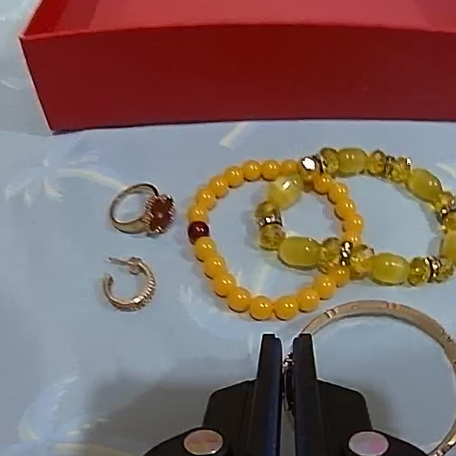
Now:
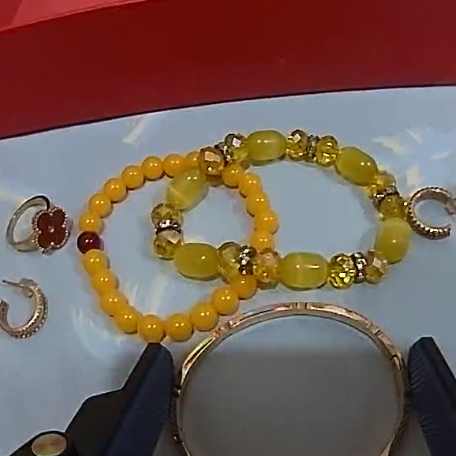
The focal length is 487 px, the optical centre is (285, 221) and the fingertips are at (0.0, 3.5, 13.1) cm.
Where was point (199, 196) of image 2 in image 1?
[295, 198]
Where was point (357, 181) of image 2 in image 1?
[424, 198]
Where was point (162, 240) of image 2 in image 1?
[269, 232]
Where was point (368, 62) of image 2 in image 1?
[433, 99]
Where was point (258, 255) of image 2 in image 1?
[356, 250]
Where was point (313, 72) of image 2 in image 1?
[387, 102]
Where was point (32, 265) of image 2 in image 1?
[138, 245]
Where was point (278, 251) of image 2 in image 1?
[373, 248]
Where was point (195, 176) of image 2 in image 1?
[295, 180]
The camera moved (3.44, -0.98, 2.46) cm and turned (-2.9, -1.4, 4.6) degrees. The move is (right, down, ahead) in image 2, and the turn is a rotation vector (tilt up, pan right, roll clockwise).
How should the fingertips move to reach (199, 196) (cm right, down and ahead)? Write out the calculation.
In image 1: (295, 198)
Lens distortion: small
With the camera's turn undone = (295, 198) rotated by (2.9, 1.4, -4.6) degrees = (304, 172)
Shift in x = 304 - 199 = 105 px
Pixels from centre = 304 - 285 = 19 px
Depth = (focal length * move right - pixels from centre * move ahead) / shift = (487 * 3.44 - 19 * 2.46) / 105 = (1675.28 - 46.74) / 105 = 1628.54 / 105 = 15.5 cm
Right of the camera = (x - centre x) * depth / focal length = (199 - 285) * 15.5 / 487 = -2.7 cm
Down from the camera = (y - centre y) * depth / focal length = (196 - 221) * 15.5 / 487 = -0.8 cm
Offset = (right, down, depth) - fingertips = (-2.7, -0.8, 15.5) - (0.0, 3.5, 13.1) = (-2.7, -4.3, 2.4) cm
Would closing now pinch that exact spot? no
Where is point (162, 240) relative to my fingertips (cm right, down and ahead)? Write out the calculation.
In image 1: (269, 232)
Lens distortion: small
With the camera's turn undone = (269, 232) rotated by (2.9, 1.4, -4.6) degrees = (281, 208)
Shift in x = 281 - 162 = 119 px
Pixels from centre = 281 - 285 = -4 px
Depth = (focal length * move right - pixels from centre * move ahead) / shift = (487 * 3.44 - (-4) * 2.46) / 119 = (1675.28 - (-9.84)) / 119 = 1685.12 / 119 = 14.2 cm
Right of the camera = (x - centre x) * depth / focal length = (162 - 285) * 14.2 / 487 = -3.6 cm
Down from the camera = (y - centre y) * depth / focal length = (240 - 221) * 14.2 / 487 = 0.6 cm
Offset = (right, down, depth) - fingertips = (-3.6, 0.6, 14.2) - (0.0, 3.5, 13.1) = (-3.6, -2.9, 1.1) cm
Would closing now pinch that exact spot? no
